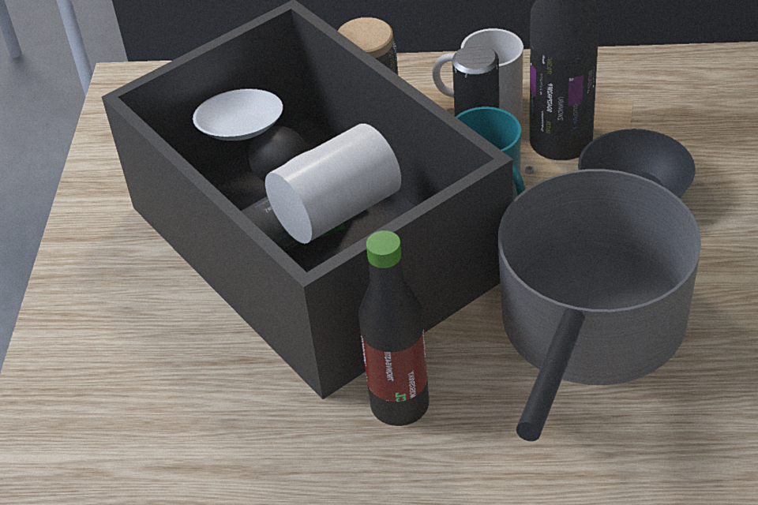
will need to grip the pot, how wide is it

0.19 m

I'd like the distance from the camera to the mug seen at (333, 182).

1.31 m

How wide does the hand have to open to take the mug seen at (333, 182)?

0.08 m

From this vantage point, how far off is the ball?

1.46 m

